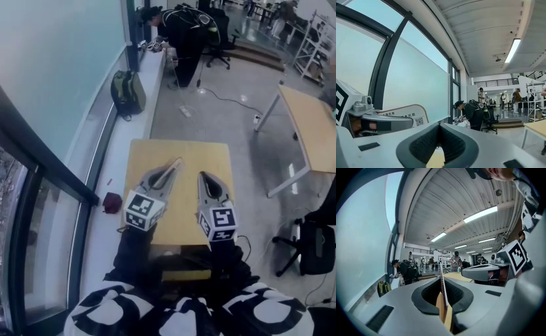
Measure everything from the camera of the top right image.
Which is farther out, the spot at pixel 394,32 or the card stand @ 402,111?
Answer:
The spot at pixel 394,32 is farther.
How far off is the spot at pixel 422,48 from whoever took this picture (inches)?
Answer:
That's 48.1 inches.
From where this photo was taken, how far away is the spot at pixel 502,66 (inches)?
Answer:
Somewhere near 107.2 inches.
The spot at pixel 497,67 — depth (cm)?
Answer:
It's 290.7 centimetres away.
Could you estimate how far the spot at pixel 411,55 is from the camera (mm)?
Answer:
The camera is 956 millimetres from the spot at pixel 411,55.
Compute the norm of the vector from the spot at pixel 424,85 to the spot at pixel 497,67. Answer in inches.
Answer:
They're about 145.8 inches apart.
